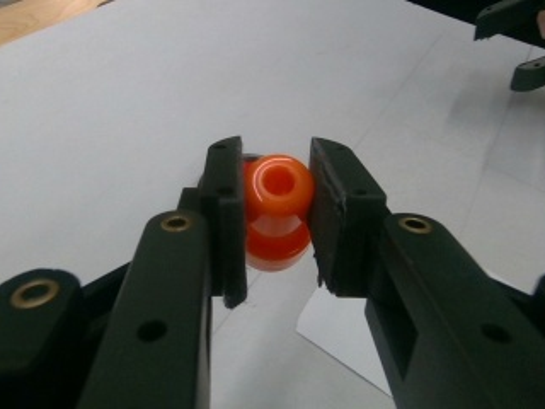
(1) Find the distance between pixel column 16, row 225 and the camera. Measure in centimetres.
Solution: approx. 20.2 cm
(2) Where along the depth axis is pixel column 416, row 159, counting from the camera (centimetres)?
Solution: approx. 29.3 cm
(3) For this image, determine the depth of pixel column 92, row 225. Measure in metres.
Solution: approx. 0.211 m
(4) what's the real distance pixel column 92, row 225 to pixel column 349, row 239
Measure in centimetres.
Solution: approx. 17.5 cm
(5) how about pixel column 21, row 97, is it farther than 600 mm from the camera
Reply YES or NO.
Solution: NO
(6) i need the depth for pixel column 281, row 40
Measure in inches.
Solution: approx. 14.7 in
